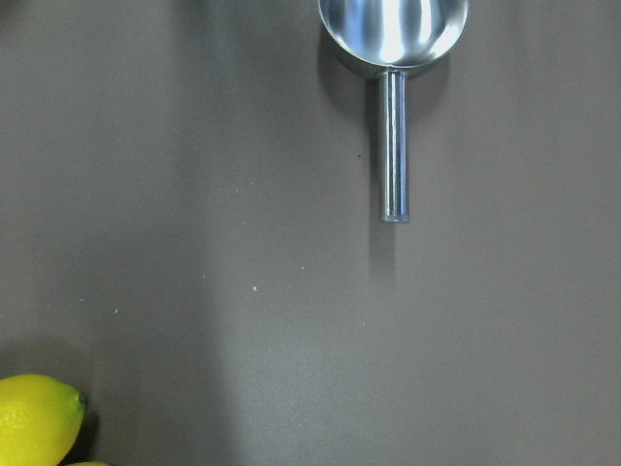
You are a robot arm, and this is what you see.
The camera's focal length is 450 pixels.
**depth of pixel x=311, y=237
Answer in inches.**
about 12.7 inches

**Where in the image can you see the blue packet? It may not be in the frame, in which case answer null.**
null

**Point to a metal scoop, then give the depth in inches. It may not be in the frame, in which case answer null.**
x=393, y=29, 11.8 inches

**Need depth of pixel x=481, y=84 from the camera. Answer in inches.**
about 12.9 inches

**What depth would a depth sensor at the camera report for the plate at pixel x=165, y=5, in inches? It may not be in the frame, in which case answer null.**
null

